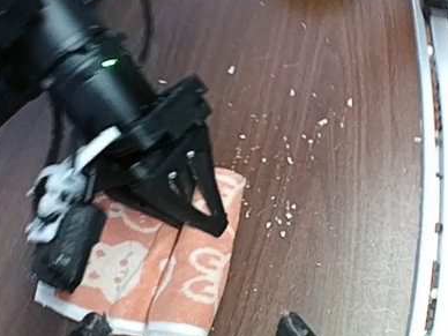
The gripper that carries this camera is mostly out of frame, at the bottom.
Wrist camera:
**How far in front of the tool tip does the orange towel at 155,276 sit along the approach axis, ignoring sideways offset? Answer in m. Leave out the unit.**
0.133

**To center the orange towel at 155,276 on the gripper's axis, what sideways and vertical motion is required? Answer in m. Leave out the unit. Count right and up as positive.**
[-0.025, -0.114]

